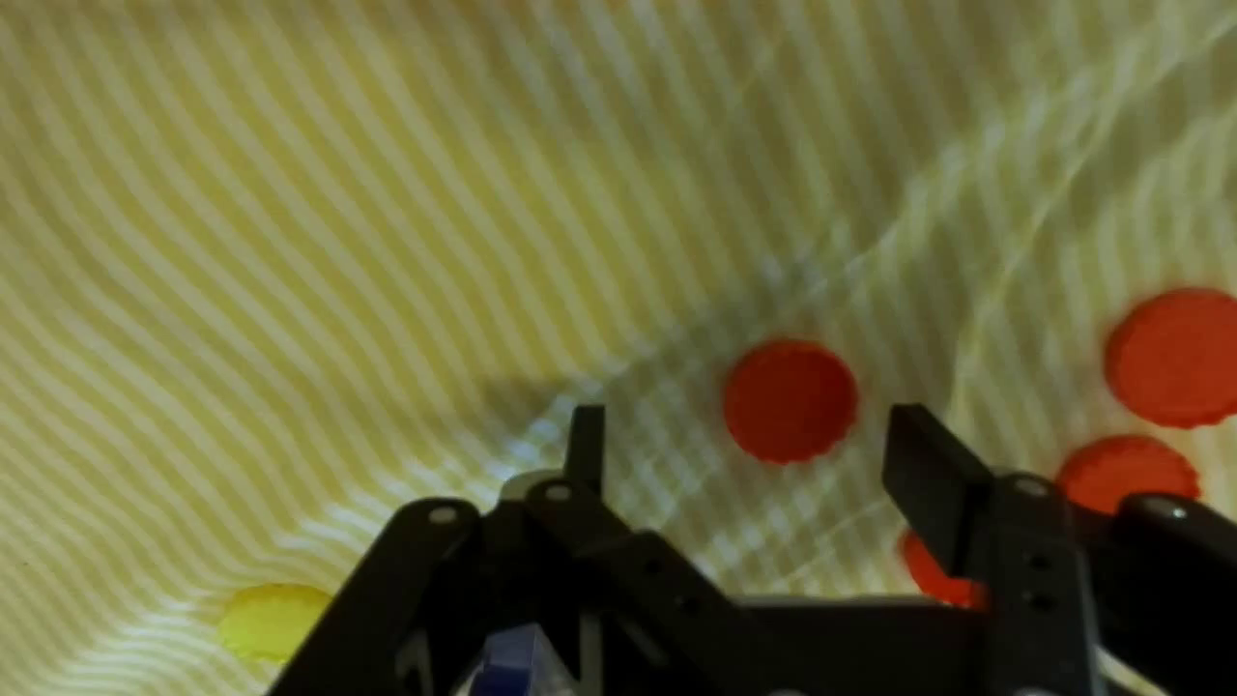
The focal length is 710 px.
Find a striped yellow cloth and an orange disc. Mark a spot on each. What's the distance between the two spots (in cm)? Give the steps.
Striped yellow cloth: pixel (397, 223), depth ≈ 14.8 cm
Orange disc: pixel (1170, 356), depth ≈ 15.9 cm
Difference in the image plane ≈ 17.2 cm
Depth difference = 15.9 - 14.8 = 1.1 cm
Straight-line distance = √(difference in the image plane² + depth difference²) = √(17.2² + 1.1²) = 17.2 cm
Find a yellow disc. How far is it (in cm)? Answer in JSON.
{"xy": [273, 612], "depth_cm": 19.4}
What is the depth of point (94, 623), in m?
0.19
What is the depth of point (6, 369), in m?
0.16
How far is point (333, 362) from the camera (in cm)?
16.2
